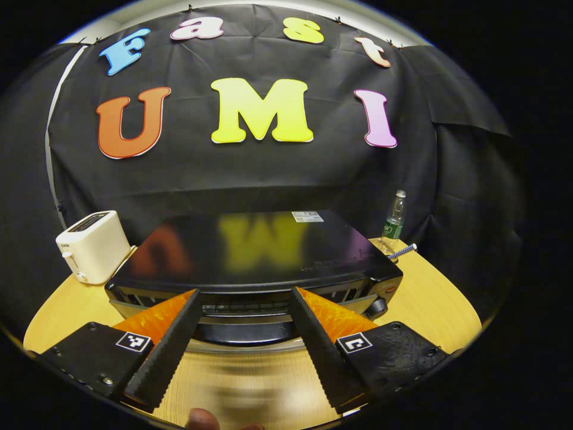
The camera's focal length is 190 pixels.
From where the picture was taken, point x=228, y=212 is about 60.4 centimeters away.
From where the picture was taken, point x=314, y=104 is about 57.5 centimeters away.
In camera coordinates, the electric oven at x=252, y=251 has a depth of 20.2 centimeters.
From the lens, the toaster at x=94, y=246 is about 27.3 centimeters away.
